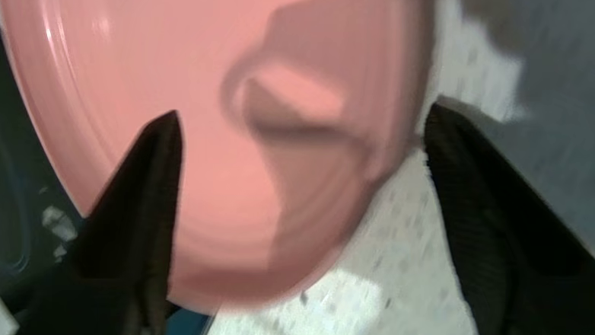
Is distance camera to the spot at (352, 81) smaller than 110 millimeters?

No.

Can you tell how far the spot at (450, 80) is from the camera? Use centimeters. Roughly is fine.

14

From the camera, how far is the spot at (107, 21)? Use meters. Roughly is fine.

0.20

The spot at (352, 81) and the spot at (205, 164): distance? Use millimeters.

75

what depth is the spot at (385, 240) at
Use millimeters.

174

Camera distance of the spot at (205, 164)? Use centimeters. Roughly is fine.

20

